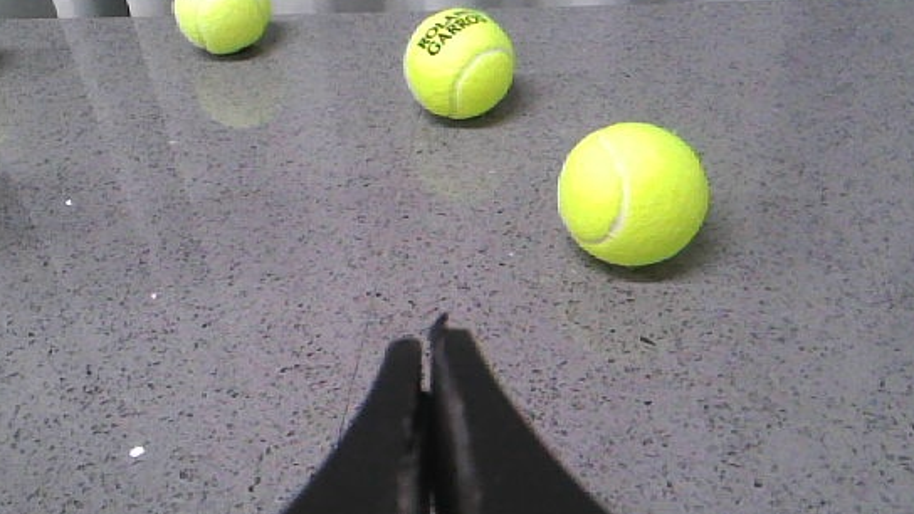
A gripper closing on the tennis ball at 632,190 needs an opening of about 0.065 m.
